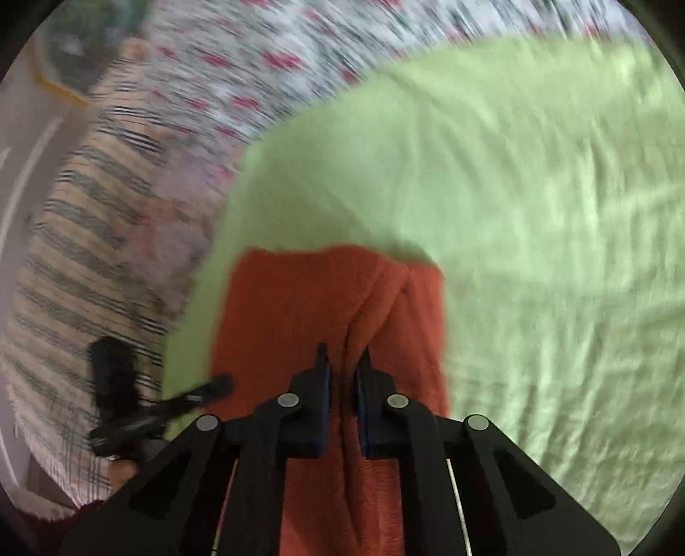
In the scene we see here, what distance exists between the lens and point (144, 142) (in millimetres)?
430

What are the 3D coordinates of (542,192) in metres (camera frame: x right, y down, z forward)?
(0.128, -0.057, 0.124)

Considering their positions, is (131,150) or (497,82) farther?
(131,150)

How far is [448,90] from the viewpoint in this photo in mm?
170

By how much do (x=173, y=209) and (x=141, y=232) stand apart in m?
0.105

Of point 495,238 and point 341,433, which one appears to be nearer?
point 341,433

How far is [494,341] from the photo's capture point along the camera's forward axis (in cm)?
13.8

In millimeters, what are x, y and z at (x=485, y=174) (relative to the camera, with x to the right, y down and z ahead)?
(100, -75, 152)

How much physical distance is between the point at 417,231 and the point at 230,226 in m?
0.376

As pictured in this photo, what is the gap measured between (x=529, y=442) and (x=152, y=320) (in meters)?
0.742

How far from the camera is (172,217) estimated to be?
49.2 cm

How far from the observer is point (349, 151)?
25.3 centimetres

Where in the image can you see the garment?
[300, 308]

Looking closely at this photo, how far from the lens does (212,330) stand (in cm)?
40.1

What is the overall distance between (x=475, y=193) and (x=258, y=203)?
318 mm

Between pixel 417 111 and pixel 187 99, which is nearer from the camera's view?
pixel 417 111

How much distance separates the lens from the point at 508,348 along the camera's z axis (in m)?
0.131

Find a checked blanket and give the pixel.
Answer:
(77, 240)

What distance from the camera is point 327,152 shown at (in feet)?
0.914
